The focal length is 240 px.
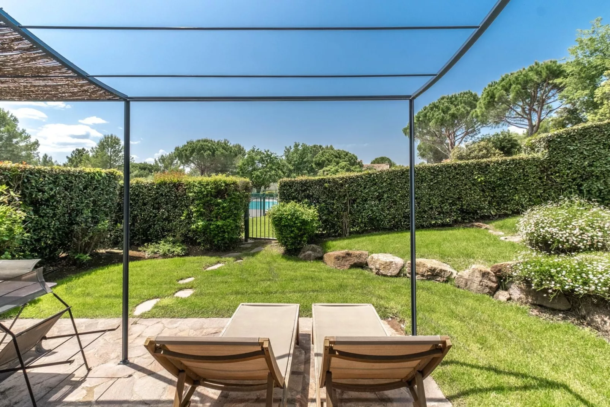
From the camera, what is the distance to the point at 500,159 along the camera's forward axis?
6801 millimetres

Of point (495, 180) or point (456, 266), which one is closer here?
point (456, 266)

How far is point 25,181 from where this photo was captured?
4527mm

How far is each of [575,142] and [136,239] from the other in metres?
12.2

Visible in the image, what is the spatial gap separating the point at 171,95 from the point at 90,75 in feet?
2.09

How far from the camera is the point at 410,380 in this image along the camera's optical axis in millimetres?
1618

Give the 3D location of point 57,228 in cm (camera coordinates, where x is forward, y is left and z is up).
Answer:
(495, 514, -52)

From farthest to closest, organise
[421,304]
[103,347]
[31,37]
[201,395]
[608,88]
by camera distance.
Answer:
[608,88], [421,304], [103,347], [201,395], [31,37]

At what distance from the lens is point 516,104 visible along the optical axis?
18234 millimetres

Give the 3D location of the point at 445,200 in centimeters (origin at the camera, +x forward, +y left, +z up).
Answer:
(707, -417, 8)

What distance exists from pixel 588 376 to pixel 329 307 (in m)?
2.36

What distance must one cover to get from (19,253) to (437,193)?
961 centimetres

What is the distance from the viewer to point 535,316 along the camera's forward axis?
3150 millimetres

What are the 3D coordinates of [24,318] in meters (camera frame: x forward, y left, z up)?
(3.21, 3.76, -1.54)

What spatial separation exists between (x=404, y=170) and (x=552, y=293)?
4.62 metres

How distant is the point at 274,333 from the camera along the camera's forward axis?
7.40ft

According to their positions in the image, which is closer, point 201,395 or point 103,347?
point 201,395

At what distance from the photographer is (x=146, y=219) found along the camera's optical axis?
704 cm

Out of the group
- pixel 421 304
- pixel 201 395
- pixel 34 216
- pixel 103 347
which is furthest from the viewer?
pixel 34 216

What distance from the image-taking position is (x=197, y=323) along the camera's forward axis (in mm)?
3051

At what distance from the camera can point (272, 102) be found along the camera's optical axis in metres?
2.56

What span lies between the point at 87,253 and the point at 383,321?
6370 mm

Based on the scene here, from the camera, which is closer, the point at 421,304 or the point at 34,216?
the point at 421,304
